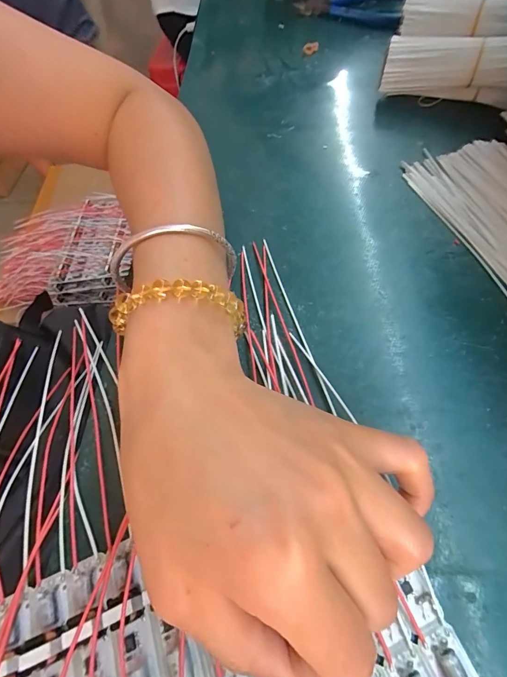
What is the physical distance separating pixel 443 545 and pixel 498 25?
352mm

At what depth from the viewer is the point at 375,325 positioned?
0.655 ft

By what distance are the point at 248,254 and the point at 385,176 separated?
0.434 feet

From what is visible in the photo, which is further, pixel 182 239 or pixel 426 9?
pixel 426 9

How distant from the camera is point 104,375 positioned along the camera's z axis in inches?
7.99

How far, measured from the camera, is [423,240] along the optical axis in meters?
0.225

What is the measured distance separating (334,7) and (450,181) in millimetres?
309

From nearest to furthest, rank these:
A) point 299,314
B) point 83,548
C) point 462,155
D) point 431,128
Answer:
point 83,548 < point 299,314 < point 462,155 < point 431,128

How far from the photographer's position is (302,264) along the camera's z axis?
0.738ft

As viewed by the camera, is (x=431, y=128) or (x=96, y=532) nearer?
(x=96, y=532)

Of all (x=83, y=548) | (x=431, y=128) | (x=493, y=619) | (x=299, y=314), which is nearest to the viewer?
(x=493, y=619)

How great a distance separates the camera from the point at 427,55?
26.0 centimetres

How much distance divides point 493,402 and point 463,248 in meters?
0.104

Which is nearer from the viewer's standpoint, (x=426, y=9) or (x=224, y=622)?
(x=224, y=622)

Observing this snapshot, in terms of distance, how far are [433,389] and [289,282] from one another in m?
0.104

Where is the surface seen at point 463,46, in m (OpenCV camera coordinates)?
(0.165, -0.229, 0.245)

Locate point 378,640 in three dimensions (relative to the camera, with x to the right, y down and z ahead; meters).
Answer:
(0.048, 0.114, 0.137)

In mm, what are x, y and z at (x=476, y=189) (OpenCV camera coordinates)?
(161, -108, 233)

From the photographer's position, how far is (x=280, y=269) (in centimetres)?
22.8

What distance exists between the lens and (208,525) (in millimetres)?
96

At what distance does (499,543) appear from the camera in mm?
145

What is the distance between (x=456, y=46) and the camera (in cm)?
24.8

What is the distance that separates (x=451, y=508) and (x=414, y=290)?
12.1 centimetres
